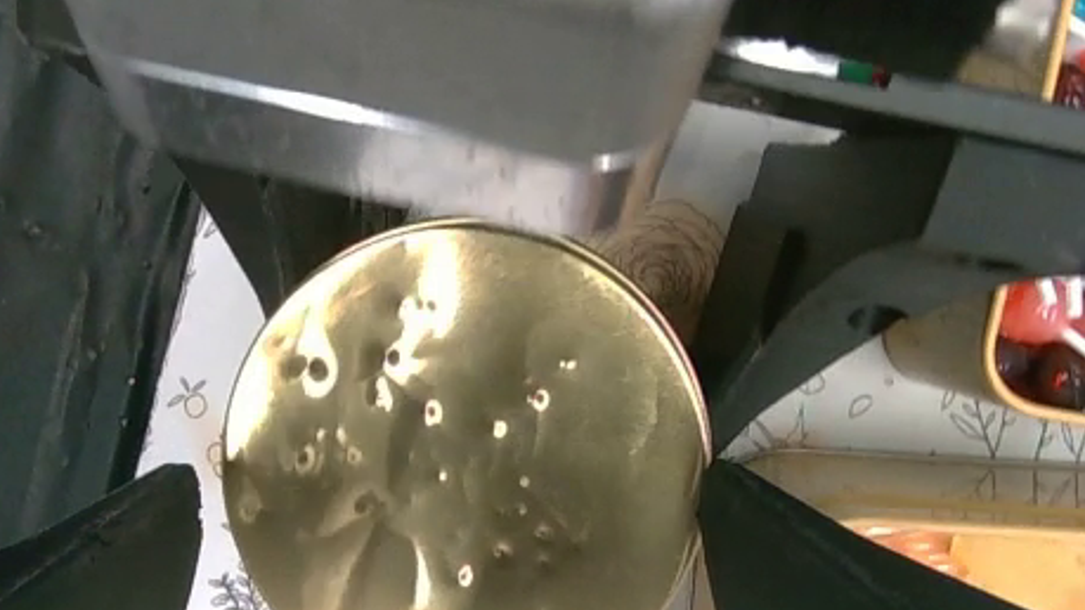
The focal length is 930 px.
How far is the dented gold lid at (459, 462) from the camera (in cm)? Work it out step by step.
True size: about 7.8 cm
Edges: (226, 433), (695, 493)
Size in pixels = sqrt((695 - 226)^2 + (493 - 433)^2) = 473 px
Depth = focal length * true size / size in pixels = 930 * 7.8 / 473 = 15.3 cm
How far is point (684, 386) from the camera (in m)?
0.147
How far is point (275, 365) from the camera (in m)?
0.154
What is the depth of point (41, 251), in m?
0.229
